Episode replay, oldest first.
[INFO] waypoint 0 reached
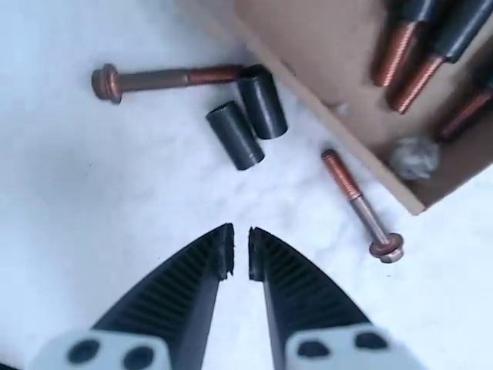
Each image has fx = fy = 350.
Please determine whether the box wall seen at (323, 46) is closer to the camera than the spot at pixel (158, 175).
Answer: yes
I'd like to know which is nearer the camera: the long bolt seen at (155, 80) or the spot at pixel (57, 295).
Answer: the long bolt seen at (155, 80)
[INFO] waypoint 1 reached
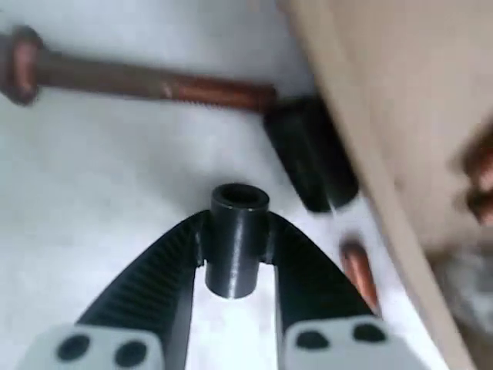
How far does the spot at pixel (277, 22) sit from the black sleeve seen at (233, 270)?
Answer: Around 8.1 centimetres.
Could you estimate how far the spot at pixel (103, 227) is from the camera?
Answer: Its depth is about 13.4 centimetres.
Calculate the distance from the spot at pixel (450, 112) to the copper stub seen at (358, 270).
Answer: Around 7.0 centimetres.
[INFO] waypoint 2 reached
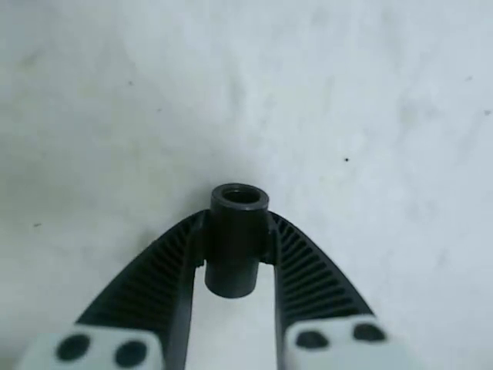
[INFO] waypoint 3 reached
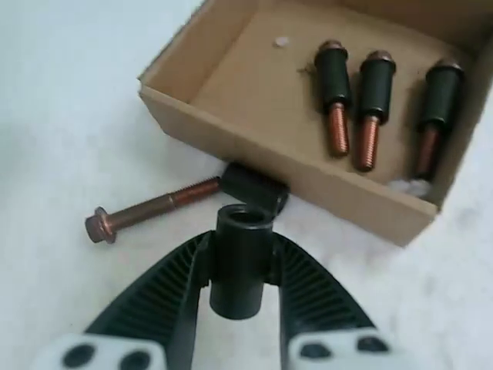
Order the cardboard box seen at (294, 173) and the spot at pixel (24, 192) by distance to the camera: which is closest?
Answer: The cardboard box seen at (294, 173) is in front.
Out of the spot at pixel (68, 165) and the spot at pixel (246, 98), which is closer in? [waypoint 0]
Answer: That's the spot at pixel (246, 98).
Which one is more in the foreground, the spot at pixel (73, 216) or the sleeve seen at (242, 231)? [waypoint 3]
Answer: It looks like the sleeve seen at (242, 231) is nearer.
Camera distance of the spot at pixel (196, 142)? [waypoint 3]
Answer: Roughly 21.4 centimetres.
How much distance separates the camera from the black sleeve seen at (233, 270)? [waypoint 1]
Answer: Maybe 12.1 centimetres.
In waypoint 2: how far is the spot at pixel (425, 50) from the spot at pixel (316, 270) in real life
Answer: My estimate is 9.0 centimetres.
